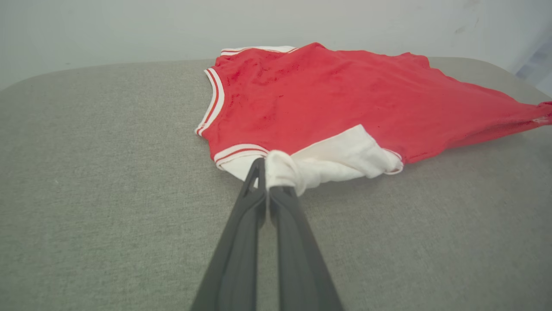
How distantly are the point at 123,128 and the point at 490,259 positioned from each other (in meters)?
0.407

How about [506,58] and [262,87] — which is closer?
[262,87]

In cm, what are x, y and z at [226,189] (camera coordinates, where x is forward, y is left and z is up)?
(19.9, 4.7, -3.8)

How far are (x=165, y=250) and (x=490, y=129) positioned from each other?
0.405 m

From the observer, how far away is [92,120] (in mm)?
248

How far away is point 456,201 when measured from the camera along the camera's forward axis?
217 mm

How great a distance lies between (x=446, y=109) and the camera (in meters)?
0.296

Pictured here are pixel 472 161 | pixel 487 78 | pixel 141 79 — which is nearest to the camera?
pixel 472 161

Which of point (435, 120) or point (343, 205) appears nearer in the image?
point (343, 205)

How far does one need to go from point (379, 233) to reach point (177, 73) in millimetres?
364

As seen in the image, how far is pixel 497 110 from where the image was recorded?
28.8 centimetres

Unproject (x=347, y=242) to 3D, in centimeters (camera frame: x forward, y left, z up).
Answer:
(18.1, -6.2, -8.1)

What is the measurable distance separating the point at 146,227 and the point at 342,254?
16.4 centimetres

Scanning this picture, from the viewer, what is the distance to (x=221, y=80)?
0.313 metres

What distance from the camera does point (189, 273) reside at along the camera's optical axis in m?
0.154

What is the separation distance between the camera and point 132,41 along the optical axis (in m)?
0.477

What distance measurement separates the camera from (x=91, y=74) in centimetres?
33.1

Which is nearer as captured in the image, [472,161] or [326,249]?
[326,249]

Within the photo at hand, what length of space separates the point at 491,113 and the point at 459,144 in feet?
0.273

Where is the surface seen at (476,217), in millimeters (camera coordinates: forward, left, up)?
(210, -209, -71)

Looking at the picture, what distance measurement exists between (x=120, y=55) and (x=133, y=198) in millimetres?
479

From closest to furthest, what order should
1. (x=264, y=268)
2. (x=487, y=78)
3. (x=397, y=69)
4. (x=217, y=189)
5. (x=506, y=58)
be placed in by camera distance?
(x=264, y=268), (x=217, y=189), (x=397, y=69), (x=487, y=78), (x=506, y=58)

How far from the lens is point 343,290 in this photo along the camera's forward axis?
6.33 inches
